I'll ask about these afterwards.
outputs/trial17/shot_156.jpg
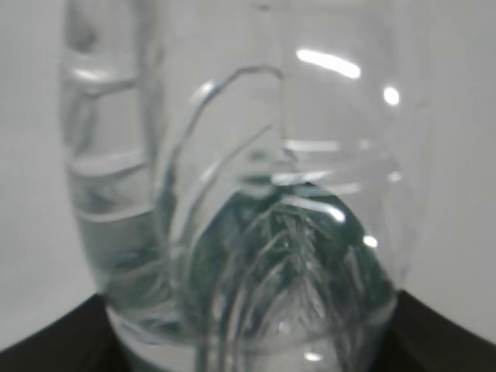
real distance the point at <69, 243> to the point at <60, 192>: 3.9 cm
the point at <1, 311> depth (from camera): 23.0 cm
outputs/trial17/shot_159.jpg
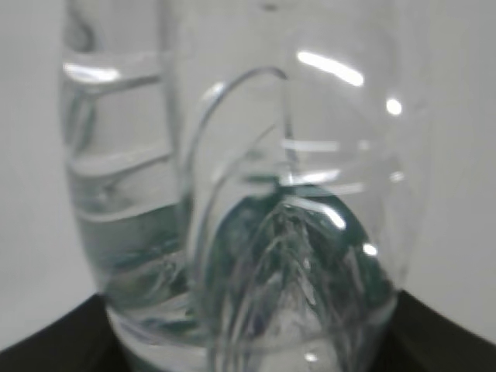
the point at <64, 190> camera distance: 29.1 cm
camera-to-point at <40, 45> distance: 26.9 cm
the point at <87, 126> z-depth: 29.5 cm
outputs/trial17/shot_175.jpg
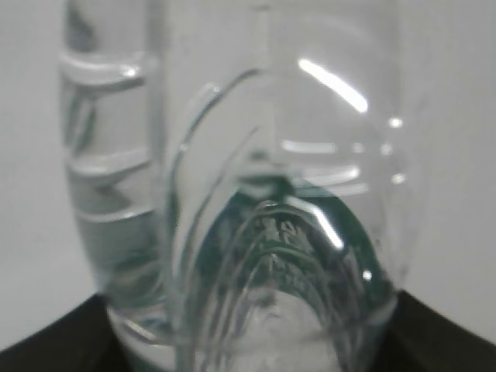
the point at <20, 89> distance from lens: 26.6 cm
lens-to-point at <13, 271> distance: 27.4 cm
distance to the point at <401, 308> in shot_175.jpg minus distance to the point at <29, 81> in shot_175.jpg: -19.4 cm
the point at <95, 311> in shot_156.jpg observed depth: 7.8 cm
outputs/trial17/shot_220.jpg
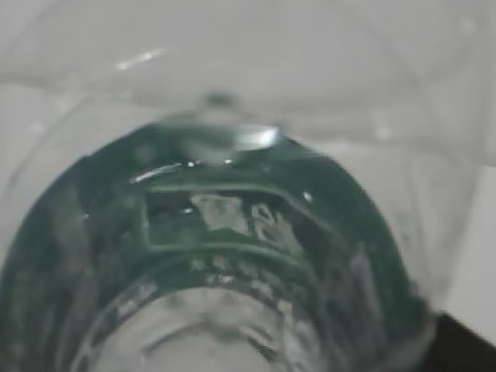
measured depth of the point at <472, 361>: 7.9 cm
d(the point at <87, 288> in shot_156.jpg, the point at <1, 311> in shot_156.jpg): 7.3 cm
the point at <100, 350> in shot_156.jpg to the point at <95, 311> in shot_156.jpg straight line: 1.5 cm
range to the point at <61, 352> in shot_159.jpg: 6.4 cm
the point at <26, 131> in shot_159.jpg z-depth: 25.8 cm
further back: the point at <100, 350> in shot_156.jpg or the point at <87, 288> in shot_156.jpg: the point at <87, 288> in shot_156.jpg
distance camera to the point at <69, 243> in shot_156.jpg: 28.0 cm
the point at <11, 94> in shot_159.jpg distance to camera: 24.7 cm
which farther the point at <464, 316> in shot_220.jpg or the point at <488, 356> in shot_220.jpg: the point at <464, 316> in shot_220.jpg
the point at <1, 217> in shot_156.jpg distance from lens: 23.1 cm
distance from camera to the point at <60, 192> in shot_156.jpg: 27.3 cm
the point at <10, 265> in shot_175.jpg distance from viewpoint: 27.1 cm
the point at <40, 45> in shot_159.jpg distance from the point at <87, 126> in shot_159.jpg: 6.3 cm
